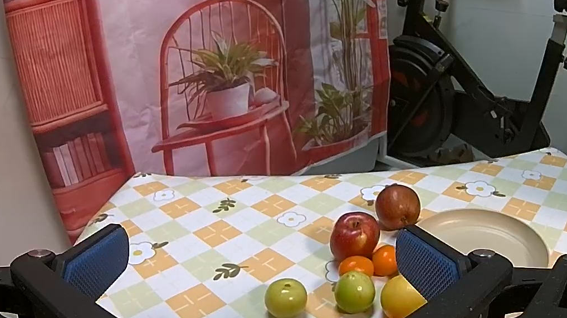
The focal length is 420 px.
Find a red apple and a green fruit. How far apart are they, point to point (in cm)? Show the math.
Red apple: pixel (355, 234), depth: about 48.6 cm
Green fruit: pixel (285, 299), depth: about 41.8 cm
Gap in the image plane: about 10.3 cm
Depth gap = 48.6 - 41.8 = 6.8 cm
Distance = sqrt(gap in the image plane^2 + depth gap^2) = sqrt(10.3^2 + 6.8^2) = 12.3 cm
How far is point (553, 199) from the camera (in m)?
0.554
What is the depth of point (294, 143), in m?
1.338
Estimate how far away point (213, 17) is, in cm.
105.5
